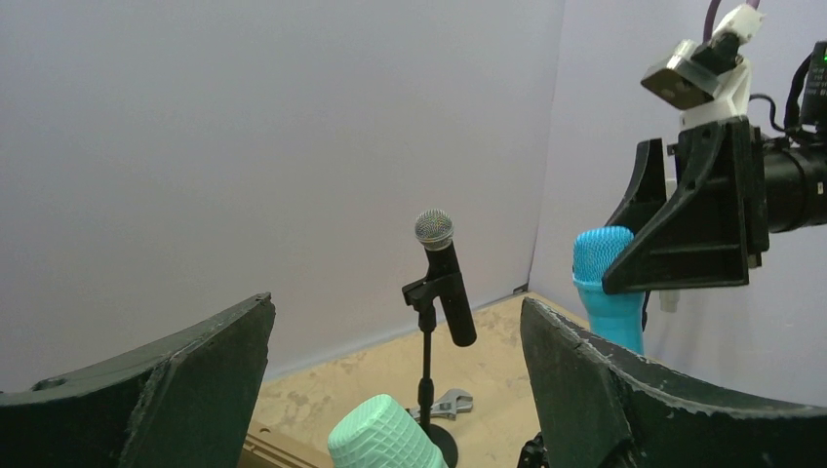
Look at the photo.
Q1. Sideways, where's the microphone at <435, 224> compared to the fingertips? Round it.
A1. Compared with the fingertips, the microphone at <435, 224> sits off to the side by 3cm right.

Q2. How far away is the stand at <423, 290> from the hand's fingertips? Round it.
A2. Distance from the claw tips to the stand is estimated at 41cm.

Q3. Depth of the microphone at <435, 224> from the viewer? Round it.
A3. Judging by eye, the microphone at <435, 224> is 54cm from the camera.

